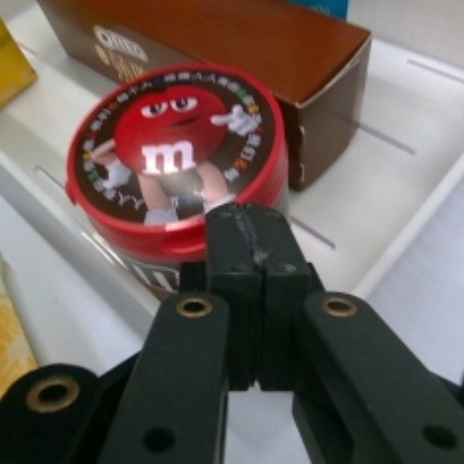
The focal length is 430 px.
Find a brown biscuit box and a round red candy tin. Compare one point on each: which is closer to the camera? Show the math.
Brown biscuit box: at (131, 32), depth ≈ 19.3 cm
Round red candy tin: at (178, 153), depth ≈ 12.1 cm
Compare the depths: 12.1 < 19.3
Closer to the camera: round red candy tin
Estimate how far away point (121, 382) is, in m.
0.06
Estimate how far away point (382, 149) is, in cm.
20.2
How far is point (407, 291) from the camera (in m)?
0.17
